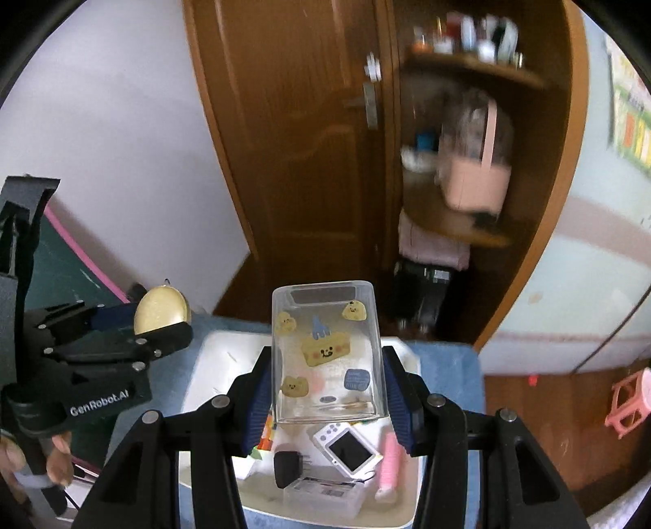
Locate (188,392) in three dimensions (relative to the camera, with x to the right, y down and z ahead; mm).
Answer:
(-197, 147, 290)

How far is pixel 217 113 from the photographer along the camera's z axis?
0.91 m

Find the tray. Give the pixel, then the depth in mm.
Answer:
[199,366], 321 mm

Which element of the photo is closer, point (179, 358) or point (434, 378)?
point (434, 378)

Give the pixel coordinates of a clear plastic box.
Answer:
[328,354]

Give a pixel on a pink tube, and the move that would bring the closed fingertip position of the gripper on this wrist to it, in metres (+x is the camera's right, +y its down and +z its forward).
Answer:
(389,464), offset (0.075, 0.191, 0.130)

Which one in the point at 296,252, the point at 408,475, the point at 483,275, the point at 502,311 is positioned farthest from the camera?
the point at 296,252

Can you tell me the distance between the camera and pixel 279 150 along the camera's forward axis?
1.04 m

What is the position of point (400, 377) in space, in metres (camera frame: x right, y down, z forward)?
(0.026, 0.033, 0.086)

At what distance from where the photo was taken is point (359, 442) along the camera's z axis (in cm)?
28.4

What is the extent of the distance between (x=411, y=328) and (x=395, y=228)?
1.620ft

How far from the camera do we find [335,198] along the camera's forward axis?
3.876ft

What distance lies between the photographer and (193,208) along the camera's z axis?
1.01 meters

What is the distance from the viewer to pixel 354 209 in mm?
1206

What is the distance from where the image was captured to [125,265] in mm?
695

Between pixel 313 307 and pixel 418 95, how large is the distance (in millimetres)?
1005

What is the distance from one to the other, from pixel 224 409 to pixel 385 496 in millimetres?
300

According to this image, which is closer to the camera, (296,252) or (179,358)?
(179,358)

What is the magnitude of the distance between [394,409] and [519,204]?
2.043 feet

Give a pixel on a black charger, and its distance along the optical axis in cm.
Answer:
[287,468], 26.8 cm

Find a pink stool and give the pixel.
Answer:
(631, 401)

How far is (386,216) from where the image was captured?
116.3 centimetres
